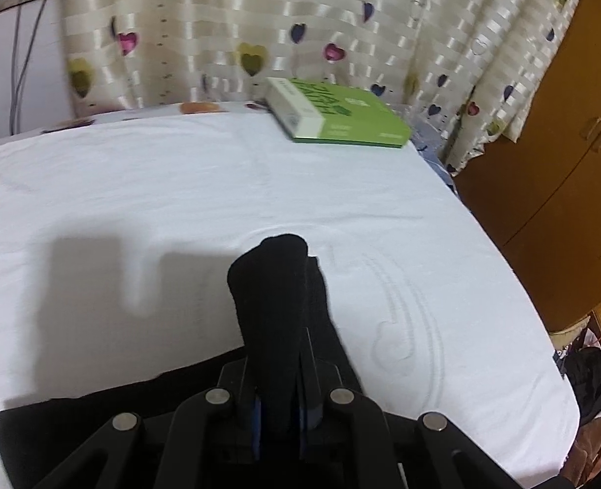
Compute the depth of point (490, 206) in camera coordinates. Roughly 0.947 m
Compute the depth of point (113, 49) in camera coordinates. Roughly 0.298 m
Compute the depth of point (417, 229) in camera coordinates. Roughly 0.381 m
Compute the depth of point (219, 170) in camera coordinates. Roughly 0.329 m
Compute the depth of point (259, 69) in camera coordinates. Roughly 0.526 m
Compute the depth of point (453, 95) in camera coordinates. Roughly 0.734 m
